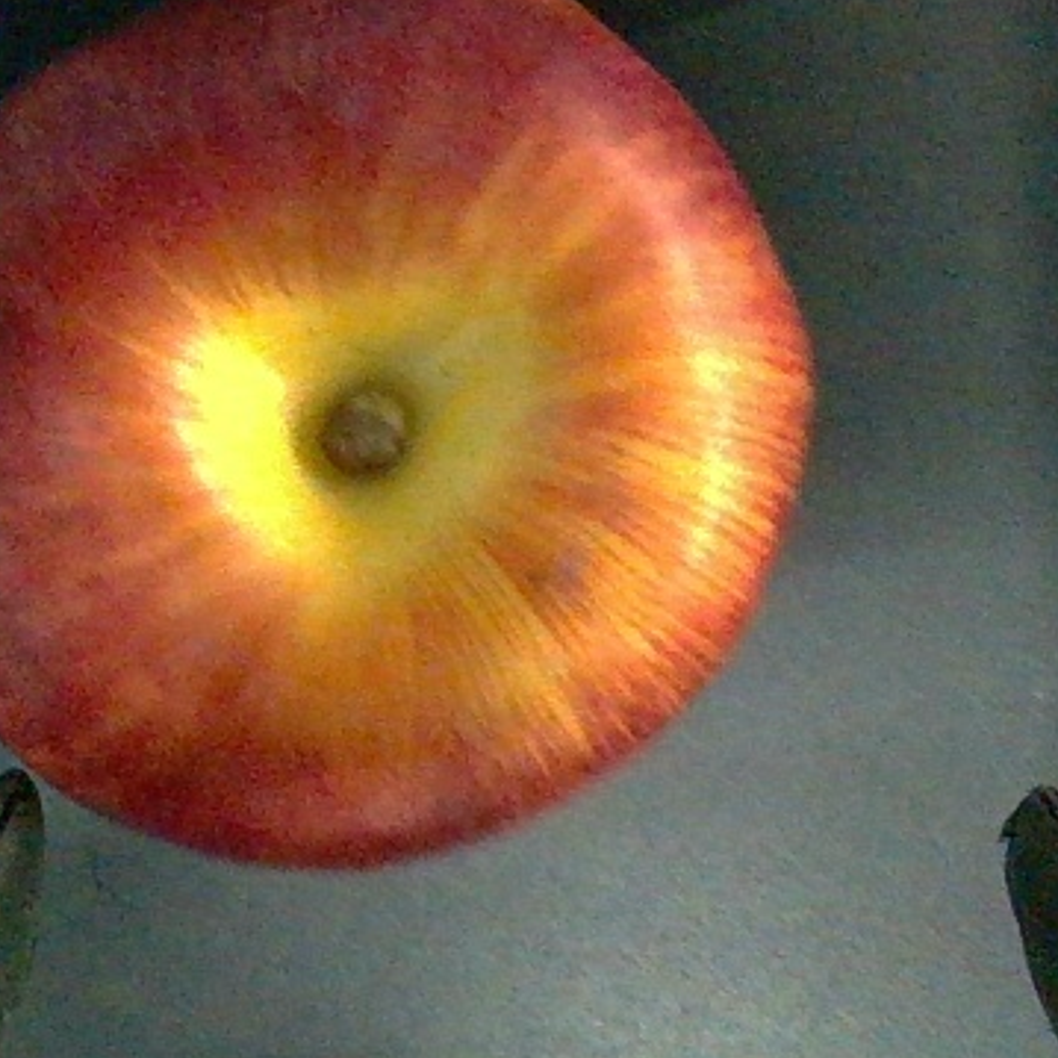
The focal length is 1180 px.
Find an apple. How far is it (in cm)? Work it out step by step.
Pixel: (346, 384)
Edges: (140, 19), (536, 812)
Size in the image = √((536 - 140)² + (812 - 19)²) = 886 px
Actual size ≈ 6.6 cm
Depth = focal length · actual size / size in the image = 1180 · 6.6 / 886 = 8.8 cm
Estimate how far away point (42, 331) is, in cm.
8.2
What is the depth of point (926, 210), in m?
0.147
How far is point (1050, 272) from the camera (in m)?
0.148
